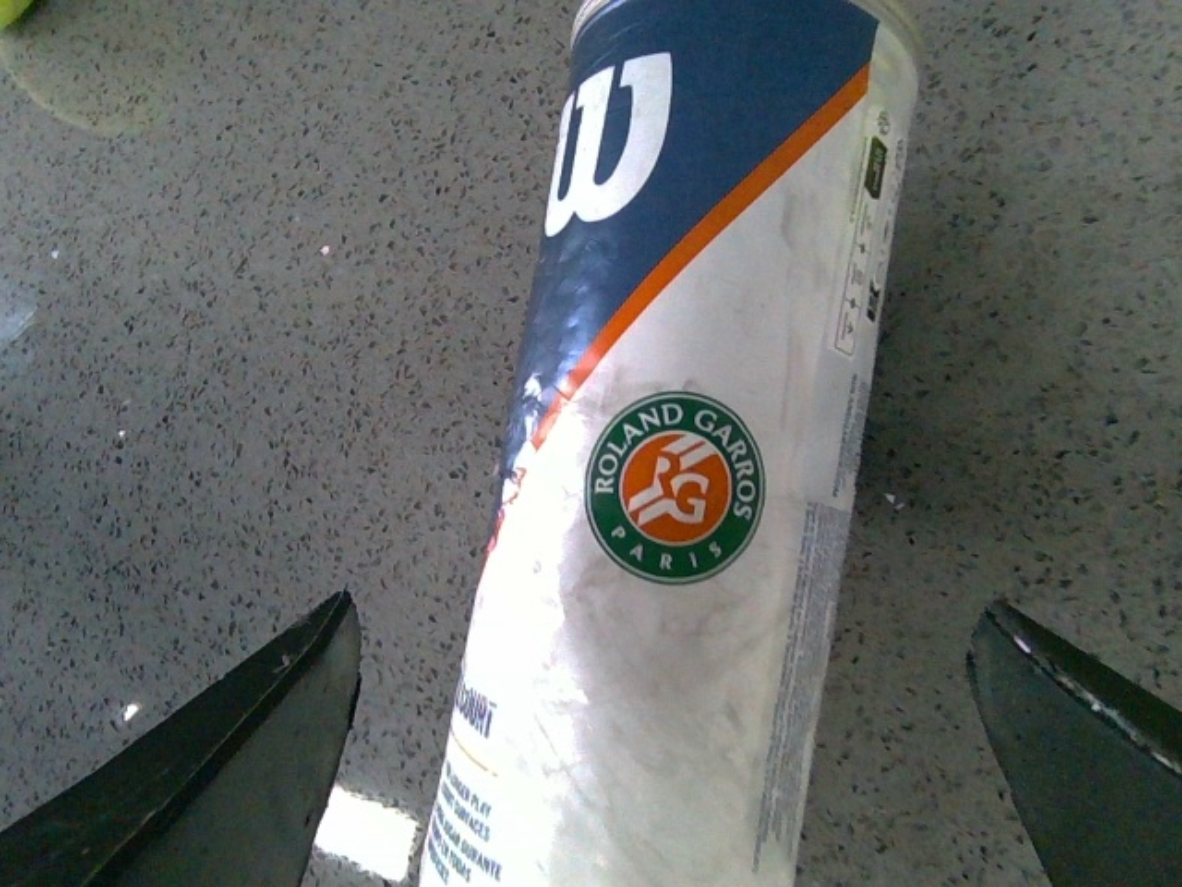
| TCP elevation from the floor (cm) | 8.7 |
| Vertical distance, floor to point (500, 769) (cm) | 7.7 |
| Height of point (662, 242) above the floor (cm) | 8.6 |
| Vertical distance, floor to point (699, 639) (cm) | 7.7 |
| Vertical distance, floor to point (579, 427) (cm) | 8.3 |
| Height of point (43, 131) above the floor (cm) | 0.0 |
